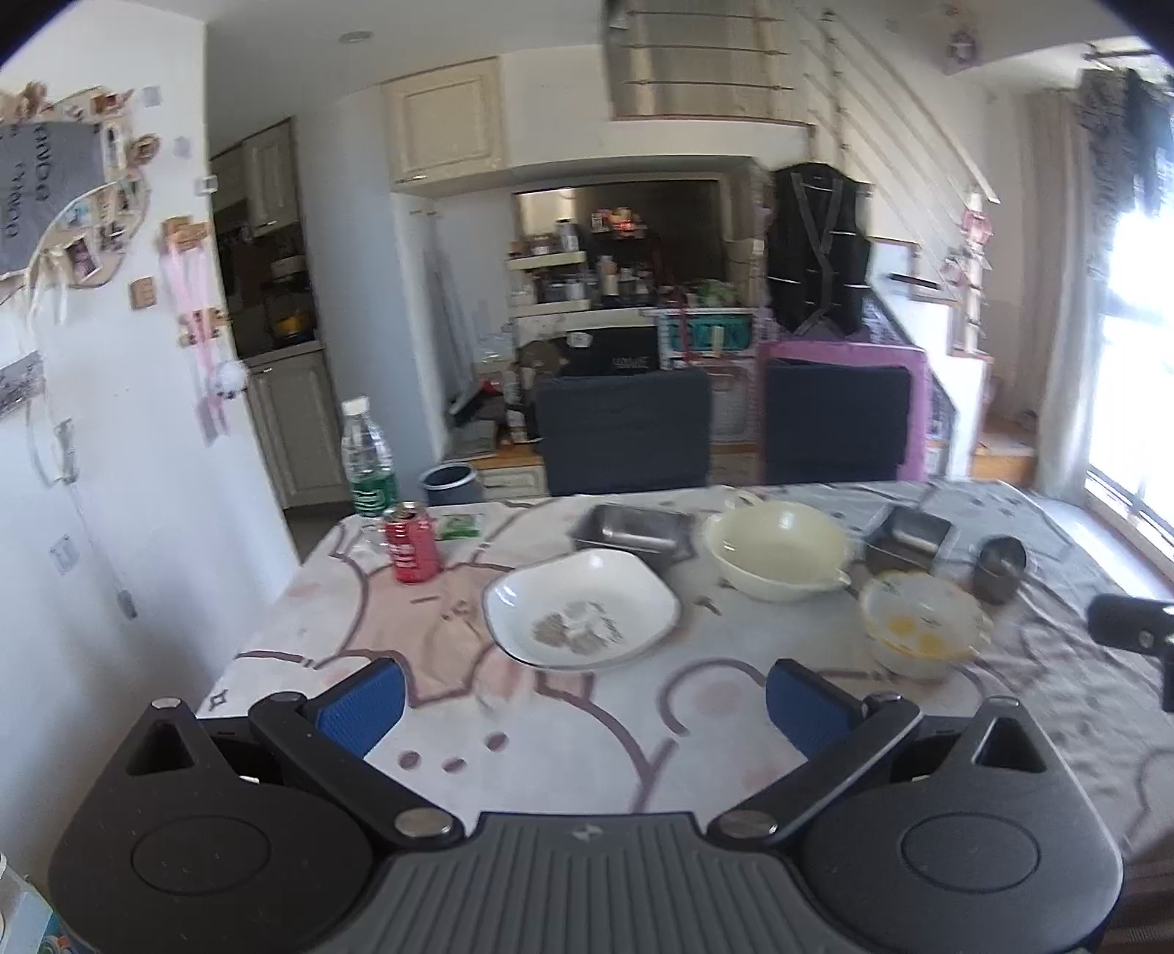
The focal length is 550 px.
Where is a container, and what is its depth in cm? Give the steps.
Pixel: (454, 481)
Endpoints: (421, 486), (481, 480)
Apparent span = sqrt((481 - 421)**2 + (486 - 480)**2) = 60 px
Real span ~ 26.1 cm
Depth = focal length * real span / apparent span = 550 * 26.1 / 60 = 239.2 cm
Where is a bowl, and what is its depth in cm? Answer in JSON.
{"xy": [923, 624], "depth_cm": 50.8}
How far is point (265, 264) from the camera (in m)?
2.06
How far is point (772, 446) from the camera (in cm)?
126.2
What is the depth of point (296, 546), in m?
2.33
